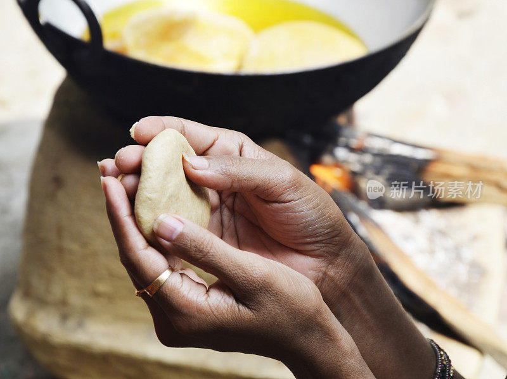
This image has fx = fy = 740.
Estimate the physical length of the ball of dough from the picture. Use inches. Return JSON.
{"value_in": 2.1}
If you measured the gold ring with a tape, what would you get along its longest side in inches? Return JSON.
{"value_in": 0.8}
